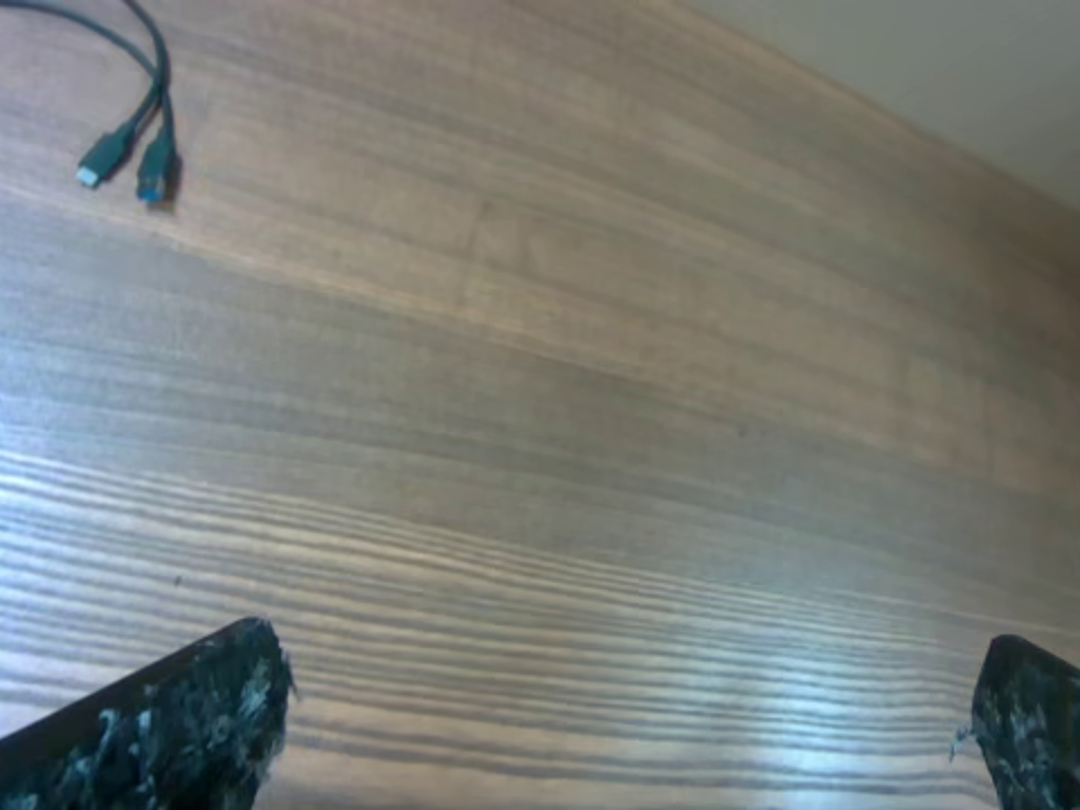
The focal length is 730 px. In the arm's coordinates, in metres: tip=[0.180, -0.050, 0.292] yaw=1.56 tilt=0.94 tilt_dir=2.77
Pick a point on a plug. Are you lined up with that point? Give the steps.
Plug: pixel (106, 156)
Going straight down, the gripper lands at: (353, 698)
Error right in the picture ~ -0.165 m
Error up in the picture ~ 0.257 m
Picture right, in the arm's axes = (cos(yaw), sin(yaw)) = (cos(1.56), sin(1.56)) = (0.011, 1.000)
Picture up, in the arm's axes = (-sin(yaw), cos(yaw)) = (-1.000, 0.011)
Move = error right * picture right + error up * picture up = -0.165 * (0.011, 1.000) + 0.257 * (-1.000, 0.011) = (-0.259, -0.162) m
Goal = tip + move = (0.180, -0.050) + (-0.259, -0.162) = (-0.079, -0.212) m
Distance to move = sqrt((-0.259)**2 + (-0.162)**2) = 0.305 m
Lined up (within 0.02 m)? 0.305 >= 0.02, so no
